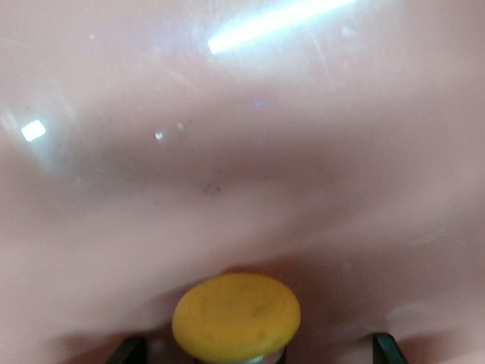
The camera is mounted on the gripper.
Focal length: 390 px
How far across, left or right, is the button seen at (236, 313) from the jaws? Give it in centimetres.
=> left 0.6cm
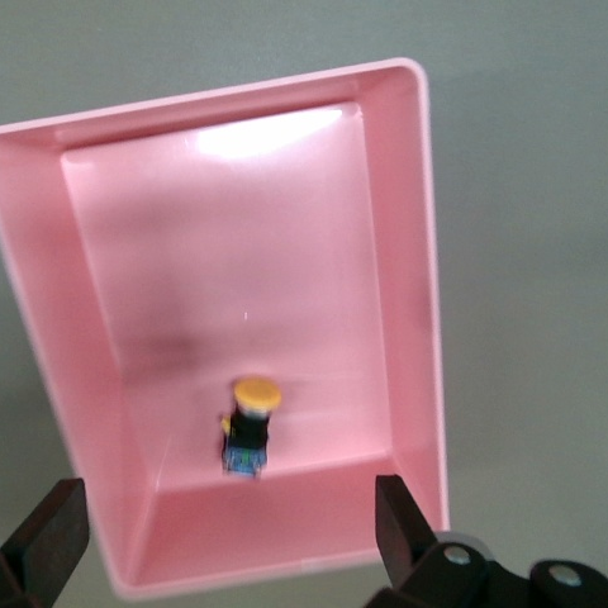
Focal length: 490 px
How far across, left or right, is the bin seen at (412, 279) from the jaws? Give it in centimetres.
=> right 11.0cm
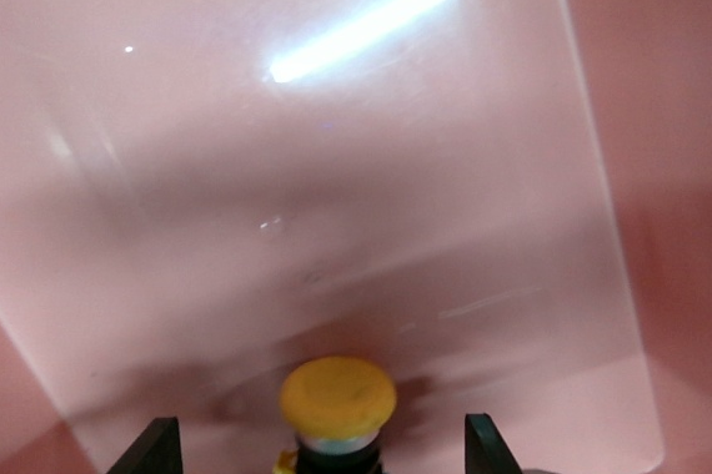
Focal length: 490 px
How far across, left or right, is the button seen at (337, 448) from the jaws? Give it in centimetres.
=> right 0.5cm
